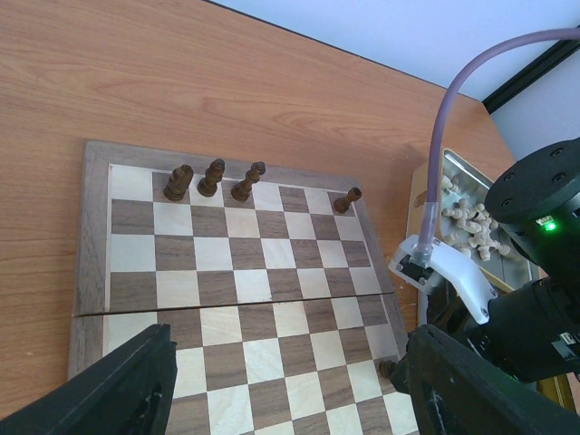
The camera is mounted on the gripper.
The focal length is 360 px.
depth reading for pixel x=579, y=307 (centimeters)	20.8
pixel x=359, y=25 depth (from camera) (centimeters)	61.4
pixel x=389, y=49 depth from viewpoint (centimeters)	67.1
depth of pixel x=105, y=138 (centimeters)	32.2
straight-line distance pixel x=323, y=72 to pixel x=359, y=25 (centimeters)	14.0
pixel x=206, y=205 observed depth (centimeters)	31.1
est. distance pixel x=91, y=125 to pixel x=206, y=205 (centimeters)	13.1
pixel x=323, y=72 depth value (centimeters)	55.4
